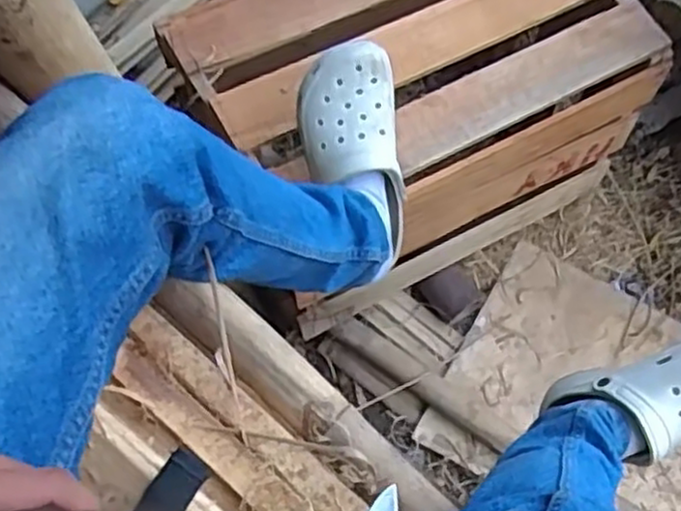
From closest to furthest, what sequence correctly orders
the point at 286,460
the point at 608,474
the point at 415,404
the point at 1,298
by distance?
the point at 1,298 < the point at 286,460 < the point at 608,474 < the point at 415,404

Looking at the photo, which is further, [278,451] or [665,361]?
[665,361]

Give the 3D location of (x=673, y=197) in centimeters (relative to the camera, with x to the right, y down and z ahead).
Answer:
(60.9, -10.4, 132.1)

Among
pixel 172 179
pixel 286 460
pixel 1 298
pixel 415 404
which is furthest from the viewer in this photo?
pixel 415 404

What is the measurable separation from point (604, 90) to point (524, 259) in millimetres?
360

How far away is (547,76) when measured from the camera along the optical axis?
977 millimetres

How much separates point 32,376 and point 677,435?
57.7cm

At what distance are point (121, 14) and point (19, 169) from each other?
106.6 centimetres

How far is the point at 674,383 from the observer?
2.213ft

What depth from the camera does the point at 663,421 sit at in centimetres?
68.1

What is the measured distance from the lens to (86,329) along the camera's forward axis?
0.427 meters

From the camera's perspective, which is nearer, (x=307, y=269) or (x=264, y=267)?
(x=264, y=267)

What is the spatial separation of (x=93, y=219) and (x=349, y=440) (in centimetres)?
22.9

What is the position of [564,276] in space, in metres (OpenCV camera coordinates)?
(0.390, 0.037, 1.259)

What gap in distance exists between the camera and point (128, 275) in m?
0.446

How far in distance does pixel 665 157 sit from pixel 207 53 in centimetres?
83.9

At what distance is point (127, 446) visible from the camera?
463 millimetres

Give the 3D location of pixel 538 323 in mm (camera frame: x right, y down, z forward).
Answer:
(340, 118, 1237)

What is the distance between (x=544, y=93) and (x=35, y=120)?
2.283 ft

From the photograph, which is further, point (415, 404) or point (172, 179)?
point (415, 404)

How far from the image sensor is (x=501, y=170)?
1019mm

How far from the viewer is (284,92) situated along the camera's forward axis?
3.190ft

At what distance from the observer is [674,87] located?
133.4 centimetres
